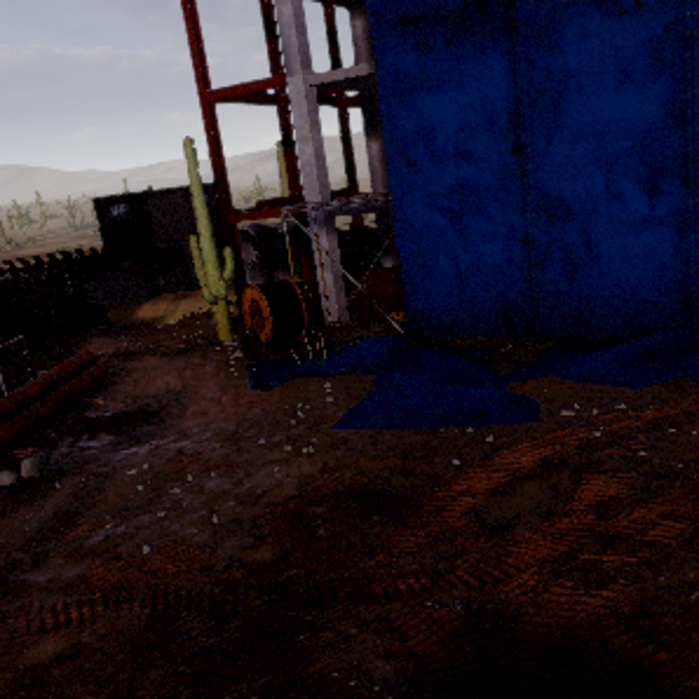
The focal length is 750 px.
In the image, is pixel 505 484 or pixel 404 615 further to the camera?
pixel 505 484

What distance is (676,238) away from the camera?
1698cm

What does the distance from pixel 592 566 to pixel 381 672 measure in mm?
2766

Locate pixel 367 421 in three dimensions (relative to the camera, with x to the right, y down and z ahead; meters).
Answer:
(0.43, 1.43, 14.75)

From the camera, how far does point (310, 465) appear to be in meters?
12.9

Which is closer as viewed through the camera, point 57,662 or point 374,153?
point 57,662

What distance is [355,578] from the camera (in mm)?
9002

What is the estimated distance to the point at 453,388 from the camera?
15772 mm

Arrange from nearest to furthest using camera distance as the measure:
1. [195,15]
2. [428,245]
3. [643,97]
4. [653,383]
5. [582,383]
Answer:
1. [653,383]
2. [582,383]
3. [643,97]
4. [428,245]
5. [195,15]

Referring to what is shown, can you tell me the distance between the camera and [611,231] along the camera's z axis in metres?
17.8

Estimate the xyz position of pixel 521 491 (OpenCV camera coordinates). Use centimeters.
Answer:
(259, 211, 1074)

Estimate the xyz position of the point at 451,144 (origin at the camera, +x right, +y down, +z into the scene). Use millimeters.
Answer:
(2767, -5285, 19656)

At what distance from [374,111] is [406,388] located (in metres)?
14.3

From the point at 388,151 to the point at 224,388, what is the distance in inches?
306

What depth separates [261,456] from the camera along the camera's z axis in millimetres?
13723

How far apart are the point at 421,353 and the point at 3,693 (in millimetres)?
12938

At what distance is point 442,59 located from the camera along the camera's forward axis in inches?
758

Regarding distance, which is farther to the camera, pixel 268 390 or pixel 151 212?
pixel 151 212

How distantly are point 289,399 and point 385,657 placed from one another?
998 centimetres

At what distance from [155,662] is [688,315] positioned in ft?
46.9

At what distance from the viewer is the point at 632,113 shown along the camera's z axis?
1692 cm

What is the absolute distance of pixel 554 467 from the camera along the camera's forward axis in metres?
11.2

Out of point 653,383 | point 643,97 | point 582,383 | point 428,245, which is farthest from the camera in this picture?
point 428,245
